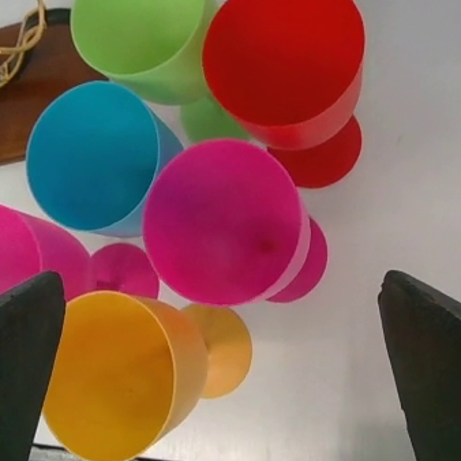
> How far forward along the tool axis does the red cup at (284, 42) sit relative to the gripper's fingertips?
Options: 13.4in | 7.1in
7.1in
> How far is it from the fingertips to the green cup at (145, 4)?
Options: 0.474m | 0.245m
0.245m
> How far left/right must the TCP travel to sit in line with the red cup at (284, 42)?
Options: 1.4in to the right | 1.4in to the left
1.4in to the right
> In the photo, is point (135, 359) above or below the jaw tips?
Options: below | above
below
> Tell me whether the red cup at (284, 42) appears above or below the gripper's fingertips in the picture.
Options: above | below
above
